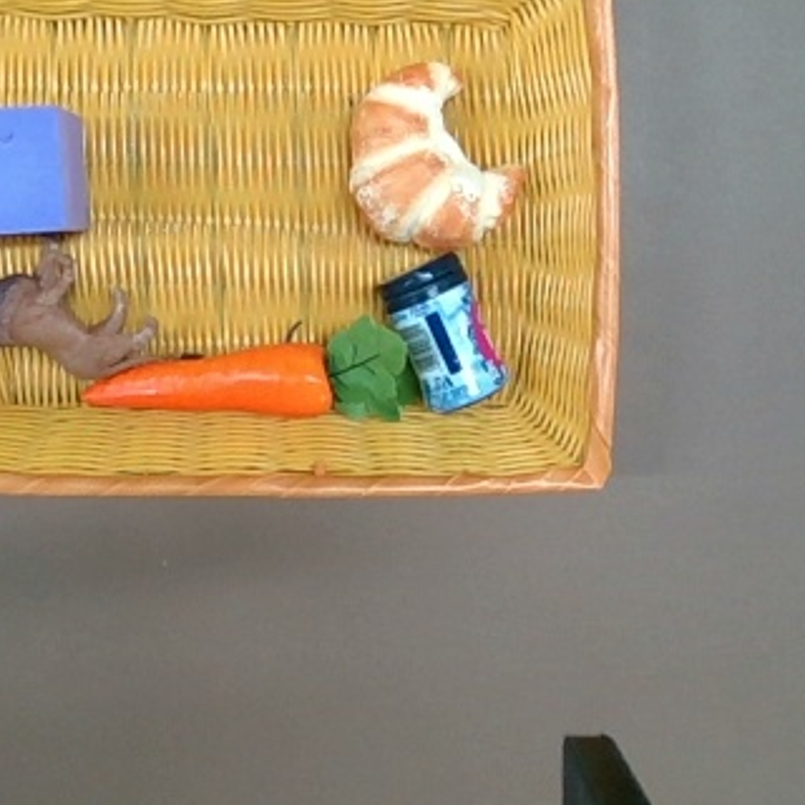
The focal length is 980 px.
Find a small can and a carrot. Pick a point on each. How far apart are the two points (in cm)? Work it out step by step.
Small can: at (431, 305), depth ~ 51.5 cm
Carrot: at (275, 381), depth ~ 53.2 cm
Difference across the image ~ 9.2 cm
Depth difference = 53.2 - 51.5 = 1.7 cm
Distance = sqrt(difference across the image**2 + depth difference**2) = sqrt(9.2**2 + 1.7**2) = 9.4 cm
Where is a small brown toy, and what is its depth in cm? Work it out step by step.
Position in the image: (18, 308)
Edge pixels: (45, 354), (67, 258)
Size in the image = sqrt((67 - 45)**2 + (354 - 258)**2) = 98 px
True size ~ 5.5 cm
Depth = focal length * true size / size in the image = 980 * 5.5 / 98 = 55.0 cm
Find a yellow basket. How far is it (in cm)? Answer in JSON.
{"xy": [215, 44], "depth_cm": 53.3}
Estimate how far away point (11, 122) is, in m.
0.484
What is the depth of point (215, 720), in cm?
60.0
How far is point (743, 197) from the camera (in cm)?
55.0
